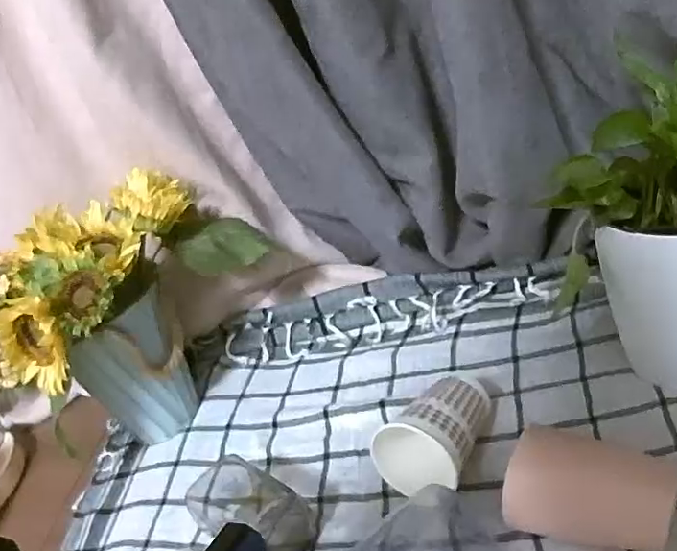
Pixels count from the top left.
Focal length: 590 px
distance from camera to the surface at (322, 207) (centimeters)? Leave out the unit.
69.2
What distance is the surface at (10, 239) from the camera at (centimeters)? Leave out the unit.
66.6
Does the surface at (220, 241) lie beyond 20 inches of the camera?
yes
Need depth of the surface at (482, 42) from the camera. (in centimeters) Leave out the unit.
45.7
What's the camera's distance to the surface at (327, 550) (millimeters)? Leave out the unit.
412
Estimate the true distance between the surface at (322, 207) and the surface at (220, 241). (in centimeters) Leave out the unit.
14.1
